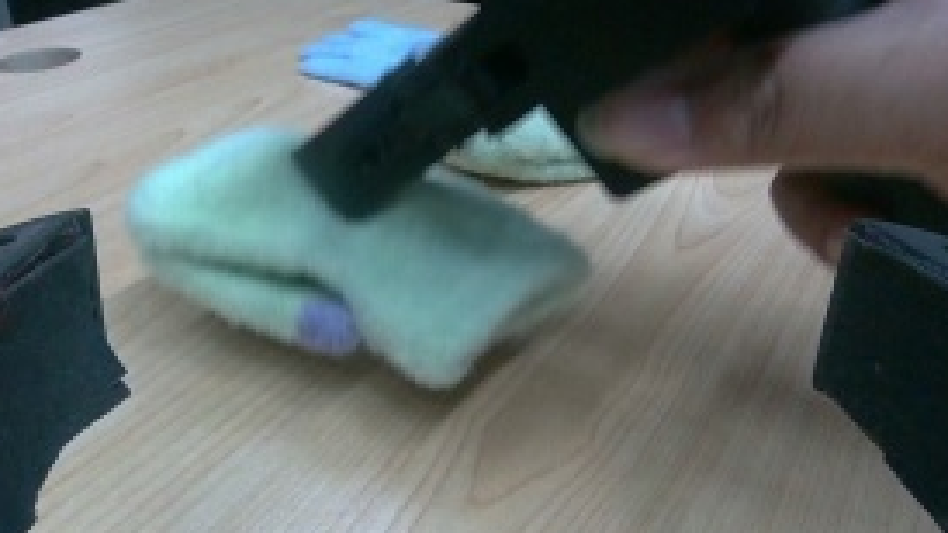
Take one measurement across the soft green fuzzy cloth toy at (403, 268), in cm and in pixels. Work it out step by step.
Real size ≈ 11.3 cm
Edge pixels: (135, 190), (554, 313)
Size in the image = √((554 - 135)² + (313 - 190)²) = 437 px
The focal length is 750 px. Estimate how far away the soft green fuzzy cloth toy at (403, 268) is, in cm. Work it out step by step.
Distance = focal length × real size / size in the image = 750 × 11.3 / 437 = 19.4 cm
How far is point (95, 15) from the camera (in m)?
0.552
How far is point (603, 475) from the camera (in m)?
0.171
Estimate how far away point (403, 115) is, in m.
0.153
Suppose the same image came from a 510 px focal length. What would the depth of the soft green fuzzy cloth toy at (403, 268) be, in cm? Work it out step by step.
Distance = focal length × real size / size in the image = 510 × 11.3 / 437 = 13.2 cm
